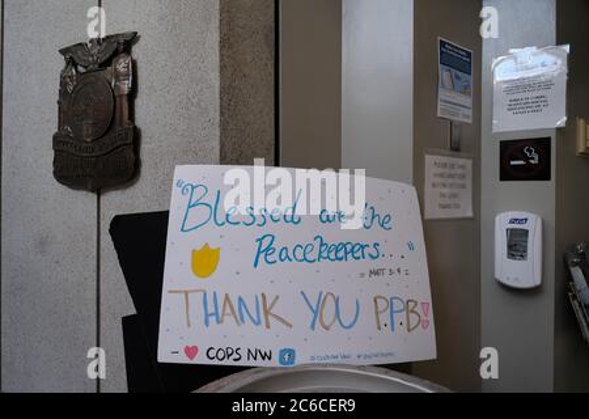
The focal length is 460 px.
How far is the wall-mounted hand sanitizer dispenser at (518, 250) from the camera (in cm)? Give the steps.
Endpoints: (518, 211), (518, 289)
Physical size ~ 31.1 cm
Size in the image = 289 - 211 = 78 px
Distance from the camera = focal length * physical size / size in the image = 460 * 31.1 / 78 = 183.4 cm
